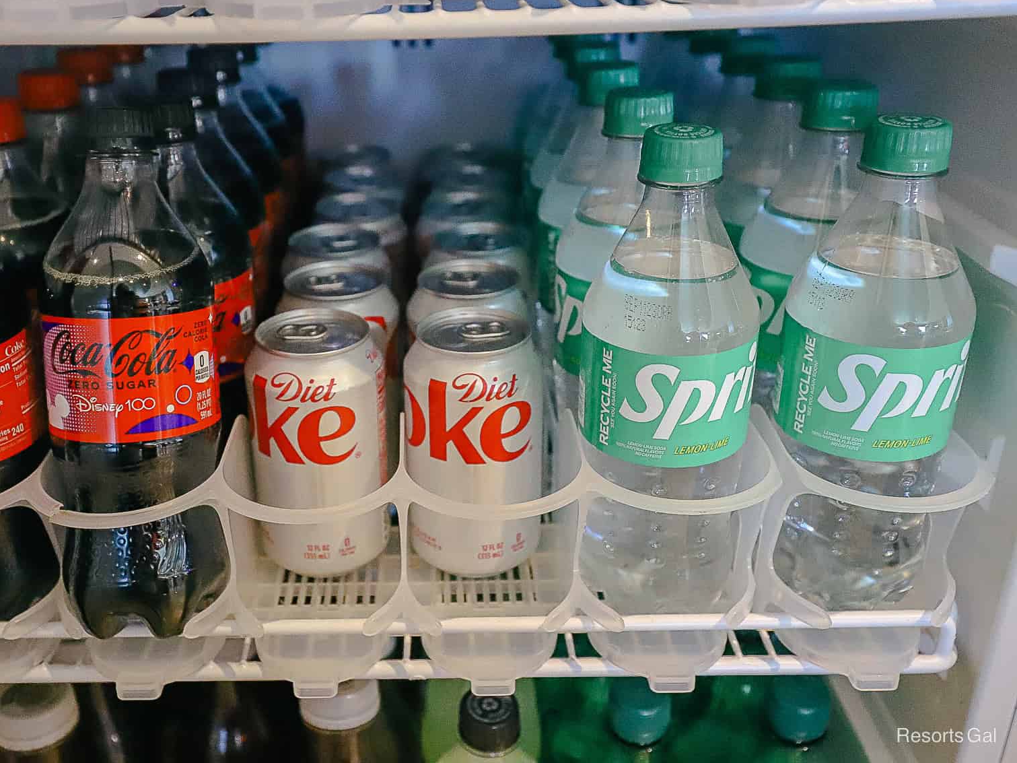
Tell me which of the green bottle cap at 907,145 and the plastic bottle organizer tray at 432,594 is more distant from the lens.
The plastic bottle organizer tray sits farther back.
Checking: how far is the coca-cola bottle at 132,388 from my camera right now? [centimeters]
Roughly 49.9 centimeters.
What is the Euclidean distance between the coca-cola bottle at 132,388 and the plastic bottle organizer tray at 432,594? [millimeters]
~160 millimeters
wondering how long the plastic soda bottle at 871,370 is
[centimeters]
I'd say 20.0 centimeters.
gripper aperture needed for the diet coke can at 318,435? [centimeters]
It's about 5.5 centimeters across.
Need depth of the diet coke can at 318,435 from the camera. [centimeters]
It's roughly 52.3 centimeters from the lens.
